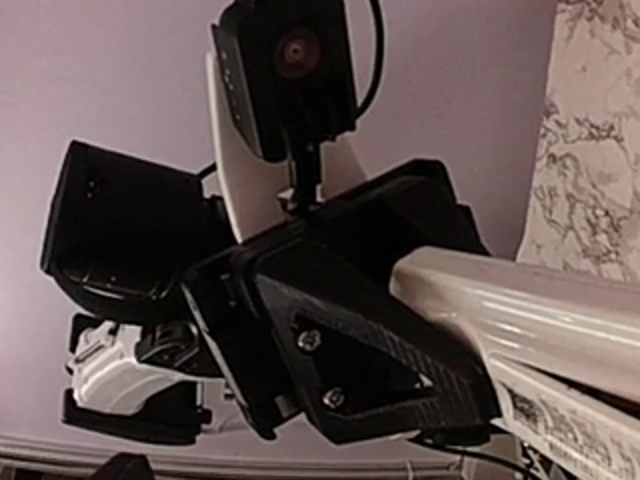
farthest of the spot at (3, 77) and the spot at (623, 129) = The spot at (3, 77)
the spot at (415, 401) observed depth = 7.1 in
depth of the spot at (289, 351) = 8.3 in
